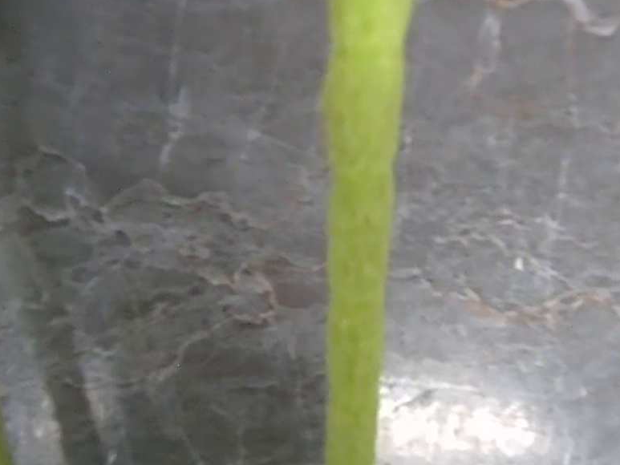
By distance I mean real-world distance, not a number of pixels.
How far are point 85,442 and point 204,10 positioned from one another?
7.3 cm

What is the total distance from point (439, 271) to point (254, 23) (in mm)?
53

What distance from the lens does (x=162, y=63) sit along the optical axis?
0.282ft

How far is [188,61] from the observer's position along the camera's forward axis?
0.086 meters

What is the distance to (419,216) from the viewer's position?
3.85 inches

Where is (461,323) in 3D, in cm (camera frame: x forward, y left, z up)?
(10.4, -3.0, -1.7)

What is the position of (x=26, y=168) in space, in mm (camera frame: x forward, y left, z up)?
(87, 44, 9)

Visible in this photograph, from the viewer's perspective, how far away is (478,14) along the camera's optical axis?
90 mm

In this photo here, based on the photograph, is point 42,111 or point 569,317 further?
point 569,317

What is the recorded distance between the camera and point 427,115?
93 mm

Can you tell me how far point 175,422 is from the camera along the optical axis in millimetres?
101

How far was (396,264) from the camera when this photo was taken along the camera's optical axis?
0.100 metres

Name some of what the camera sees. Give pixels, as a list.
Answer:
- yellow poppy stem (363, 152)

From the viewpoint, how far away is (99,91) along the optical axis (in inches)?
3.38

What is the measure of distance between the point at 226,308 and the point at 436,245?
0.131 feet

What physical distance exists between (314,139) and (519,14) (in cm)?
4.2

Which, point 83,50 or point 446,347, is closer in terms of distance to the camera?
point 83,50
